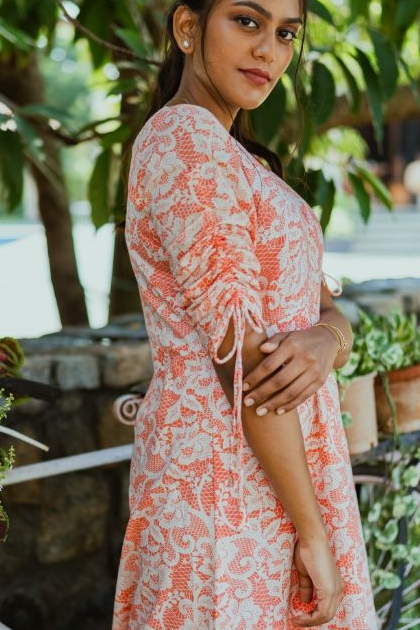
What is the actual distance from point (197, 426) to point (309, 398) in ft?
0.62

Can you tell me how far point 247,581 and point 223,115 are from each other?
68cm

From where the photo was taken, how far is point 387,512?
2517 mm

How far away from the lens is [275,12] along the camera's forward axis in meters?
1.67

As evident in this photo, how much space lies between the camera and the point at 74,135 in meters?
3.03

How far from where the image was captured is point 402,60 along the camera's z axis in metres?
2.87

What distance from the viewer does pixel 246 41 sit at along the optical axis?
1672 millimetres

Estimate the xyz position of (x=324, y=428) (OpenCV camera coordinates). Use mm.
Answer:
(176, 175, 1779)

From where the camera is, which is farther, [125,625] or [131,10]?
[131,10]

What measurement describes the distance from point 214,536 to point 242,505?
6 cm

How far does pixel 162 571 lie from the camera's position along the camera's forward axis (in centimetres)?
168

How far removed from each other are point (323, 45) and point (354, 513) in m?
1.93

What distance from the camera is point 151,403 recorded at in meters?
1.74

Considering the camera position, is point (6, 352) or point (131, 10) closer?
point (6, 352)

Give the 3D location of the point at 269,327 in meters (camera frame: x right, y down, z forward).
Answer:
(0.09, 0.02, 1.70)

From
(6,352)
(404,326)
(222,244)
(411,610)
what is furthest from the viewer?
(411,610)

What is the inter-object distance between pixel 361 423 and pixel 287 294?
0.69m

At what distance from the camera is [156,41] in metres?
3.65

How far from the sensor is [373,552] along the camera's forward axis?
8.43ft

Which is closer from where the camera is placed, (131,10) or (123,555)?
(123,555)

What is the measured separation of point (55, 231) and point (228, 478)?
8.24ft

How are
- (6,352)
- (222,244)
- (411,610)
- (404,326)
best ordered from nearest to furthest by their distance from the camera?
(222,244) → (6,352) → (404,326) → (411,610)

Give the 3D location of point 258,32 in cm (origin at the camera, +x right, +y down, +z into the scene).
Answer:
(7, -40, 167)
